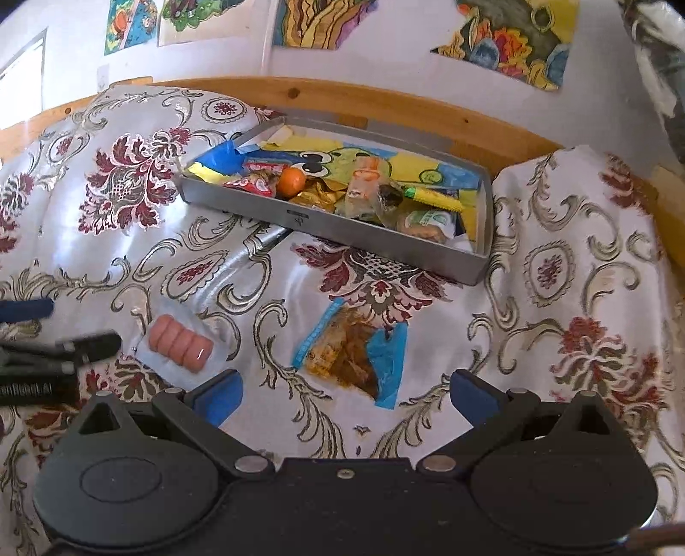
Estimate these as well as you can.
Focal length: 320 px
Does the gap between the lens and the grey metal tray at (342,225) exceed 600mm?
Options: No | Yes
No
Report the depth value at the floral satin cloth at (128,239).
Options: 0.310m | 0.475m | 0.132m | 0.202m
0.310m
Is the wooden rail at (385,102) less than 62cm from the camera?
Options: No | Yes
Yes
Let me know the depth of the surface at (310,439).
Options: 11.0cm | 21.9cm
21.9cm
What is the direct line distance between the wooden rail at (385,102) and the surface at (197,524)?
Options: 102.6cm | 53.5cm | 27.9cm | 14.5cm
53.5cm
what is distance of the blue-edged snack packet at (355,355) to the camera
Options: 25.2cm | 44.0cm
25.2cm
